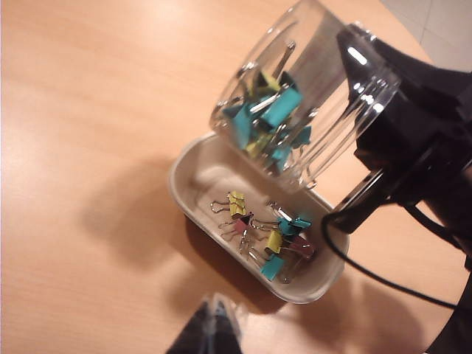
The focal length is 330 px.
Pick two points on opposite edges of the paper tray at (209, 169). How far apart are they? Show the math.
Real size ~ 18.9 cm
Edge pixels: (187, 147), (336, 279)
Size in the image = sqrt((336 - 187)**2 + (279 - 147)**2) = 199 px
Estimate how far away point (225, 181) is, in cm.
38.3
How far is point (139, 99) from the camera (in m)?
0.403
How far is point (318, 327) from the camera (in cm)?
34.2
